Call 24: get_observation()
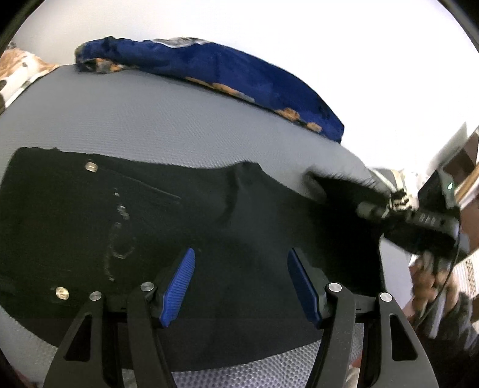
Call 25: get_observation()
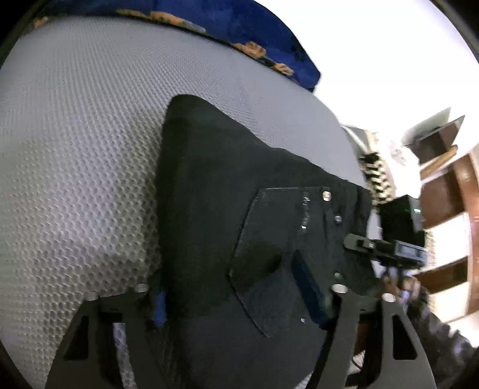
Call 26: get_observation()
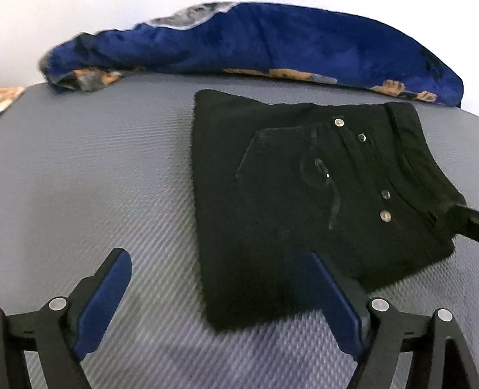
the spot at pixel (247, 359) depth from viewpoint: 155 mm
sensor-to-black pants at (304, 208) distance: 198 mm
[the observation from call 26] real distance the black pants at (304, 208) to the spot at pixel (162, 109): 222 mm
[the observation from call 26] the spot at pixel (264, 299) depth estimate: 156 mm
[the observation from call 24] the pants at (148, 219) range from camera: 161 mm
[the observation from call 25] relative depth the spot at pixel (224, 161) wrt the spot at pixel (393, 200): -101 mm
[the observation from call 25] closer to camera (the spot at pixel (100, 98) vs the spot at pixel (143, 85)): the spot at pixel (100, 98)
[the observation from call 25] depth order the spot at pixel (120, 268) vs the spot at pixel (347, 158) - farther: the spot at pixel (347, 158)
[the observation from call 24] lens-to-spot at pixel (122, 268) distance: 123 mm
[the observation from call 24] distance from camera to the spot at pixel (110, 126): 216 mm
